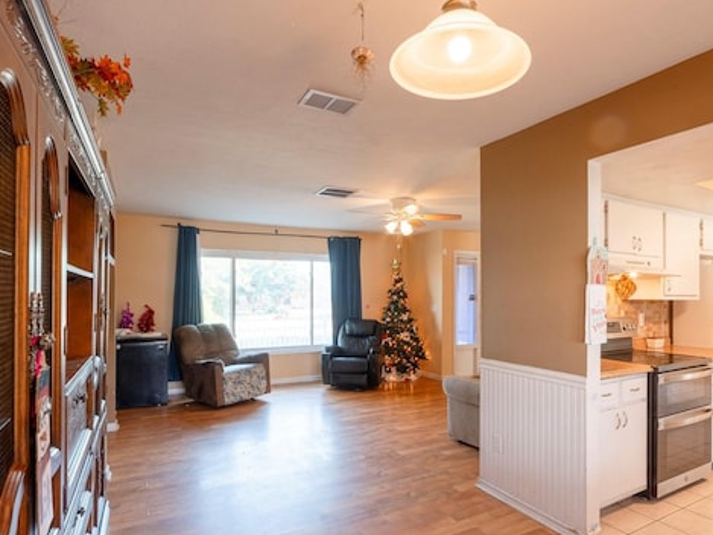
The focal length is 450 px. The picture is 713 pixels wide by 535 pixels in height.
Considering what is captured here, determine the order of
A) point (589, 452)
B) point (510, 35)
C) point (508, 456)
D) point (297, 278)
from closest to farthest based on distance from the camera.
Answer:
point (510, 35)
point (589, 452)
point (508, 456)
point (297, 278)

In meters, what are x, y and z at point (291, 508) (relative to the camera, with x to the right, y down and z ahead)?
(-0.42, 1.56, 2.84)

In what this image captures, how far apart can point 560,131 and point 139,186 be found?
12.2ft

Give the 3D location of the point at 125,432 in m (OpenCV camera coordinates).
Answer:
(-2.25, 1.62, 4.43)

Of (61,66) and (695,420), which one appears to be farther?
(695,420)

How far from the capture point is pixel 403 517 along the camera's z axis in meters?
2.69

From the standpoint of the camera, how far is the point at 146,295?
20.3 ft

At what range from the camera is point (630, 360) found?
3.19 meters

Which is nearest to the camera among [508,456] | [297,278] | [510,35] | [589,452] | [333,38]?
[510,35]

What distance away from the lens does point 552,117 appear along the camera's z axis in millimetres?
2668

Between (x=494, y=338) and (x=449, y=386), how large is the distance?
4.12ft

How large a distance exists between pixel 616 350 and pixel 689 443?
0.86 metres

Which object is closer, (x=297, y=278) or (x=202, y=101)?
(x=202, y=101)

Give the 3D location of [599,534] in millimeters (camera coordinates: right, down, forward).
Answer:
(1378, 1512, 2401)

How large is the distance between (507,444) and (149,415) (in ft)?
13.0

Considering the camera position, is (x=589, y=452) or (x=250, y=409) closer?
(x=589, y=452)

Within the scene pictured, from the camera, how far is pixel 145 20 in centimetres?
182

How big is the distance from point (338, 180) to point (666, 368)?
9.58 ft

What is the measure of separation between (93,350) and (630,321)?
422cm

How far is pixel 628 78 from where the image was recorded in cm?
219

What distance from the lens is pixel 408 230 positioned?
470cm

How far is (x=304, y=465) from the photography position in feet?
11.6

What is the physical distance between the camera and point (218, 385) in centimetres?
527
